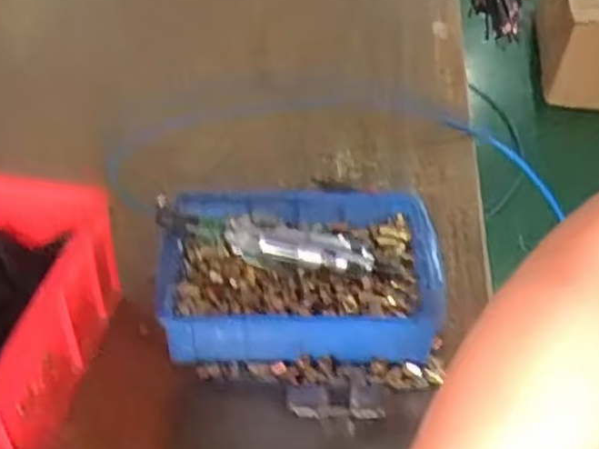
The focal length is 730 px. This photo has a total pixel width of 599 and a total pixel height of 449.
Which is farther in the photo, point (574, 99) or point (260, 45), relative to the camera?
point (574, 99)

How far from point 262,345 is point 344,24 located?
965 millimetres

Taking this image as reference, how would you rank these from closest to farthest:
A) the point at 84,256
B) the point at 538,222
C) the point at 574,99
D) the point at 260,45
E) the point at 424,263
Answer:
the point at 84,256
the point at 424,263
the point at 260,45
the point at 538,222
the point at 574,99

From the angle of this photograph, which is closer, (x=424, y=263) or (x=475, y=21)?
(x=424, y=263)

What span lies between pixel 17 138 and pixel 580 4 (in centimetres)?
199.3

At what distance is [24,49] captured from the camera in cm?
152.9

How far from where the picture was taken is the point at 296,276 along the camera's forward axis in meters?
0.82

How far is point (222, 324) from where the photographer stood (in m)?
0.73

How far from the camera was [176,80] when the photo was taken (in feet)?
5.43

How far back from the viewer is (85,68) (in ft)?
5.23

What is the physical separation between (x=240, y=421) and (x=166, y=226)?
0.25 m

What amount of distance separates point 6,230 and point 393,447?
48.3 centimetres

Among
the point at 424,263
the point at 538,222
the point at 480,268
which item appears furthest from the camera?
the point at 538,222

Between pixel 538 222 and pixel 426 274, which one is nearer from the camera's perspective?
pixel 426 274

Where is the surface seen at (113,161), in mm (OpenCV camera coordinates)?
(-442, -150, 1719)

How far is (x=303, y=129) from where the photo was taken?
1025mm

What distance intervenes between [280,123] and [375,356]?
16.08 inches

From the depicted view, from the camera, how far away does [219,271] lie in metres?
0.84

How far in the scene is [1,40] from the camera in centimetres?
152.4

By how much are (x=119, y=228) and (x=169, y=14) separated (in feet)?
2.81

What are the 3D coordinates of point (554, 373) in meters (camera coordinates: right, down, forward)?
(0.129, 0.076, 0.377)

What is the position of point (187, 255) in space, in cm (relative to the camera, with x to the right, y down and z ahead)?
(-12.9, 3.6, 83.5)

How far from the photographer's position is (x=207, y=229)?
2.679ft
